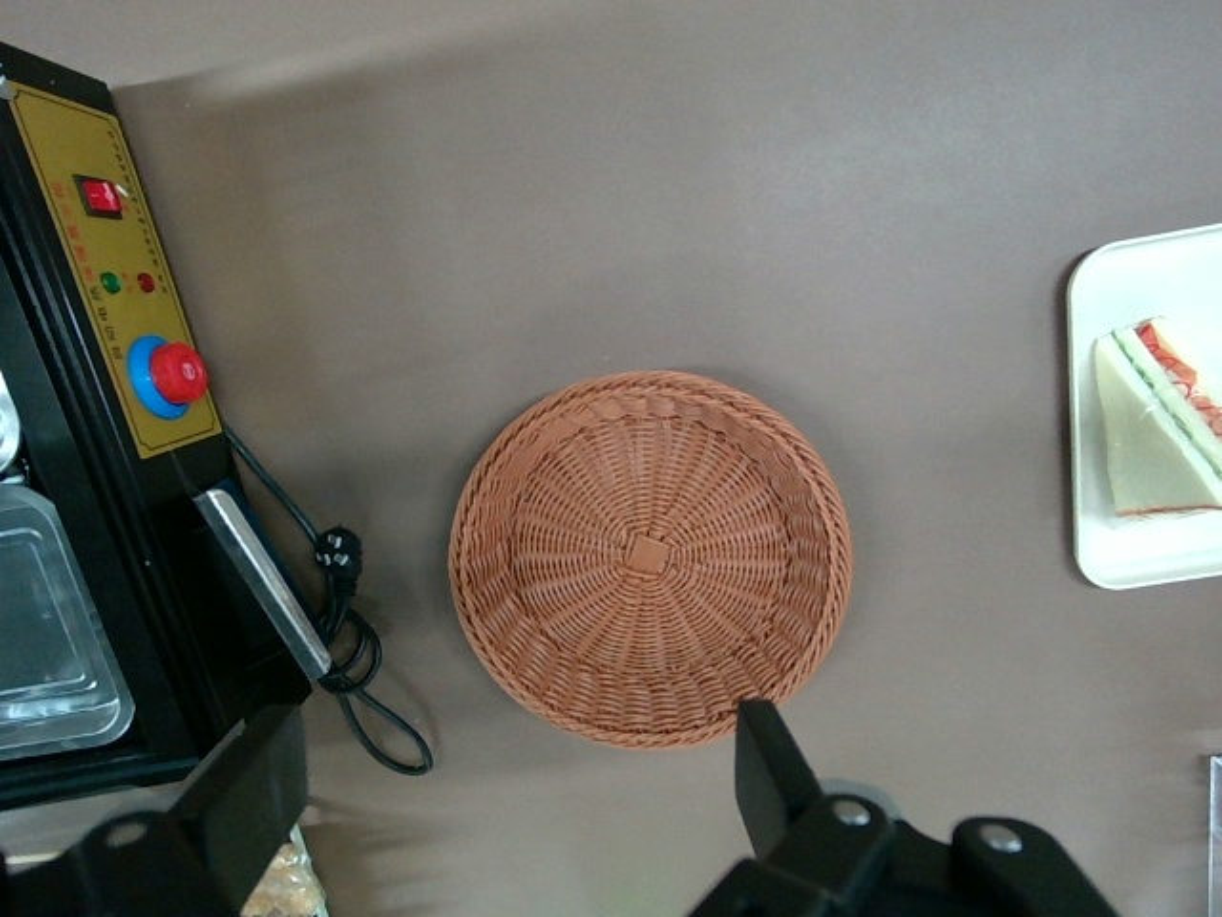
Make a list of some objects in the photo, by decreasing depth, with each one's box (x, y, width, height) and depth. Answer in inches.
round wicker basket: [451, 373, 401, 374]; 22.9 in
clear plastic container: [0, 483, 134, 277]; 21.1 in
white rectangular plate: [1067, 225, 155, 363]; 20.8 in
sandwich: [1094, 317, 128, 199]; 19.6 in

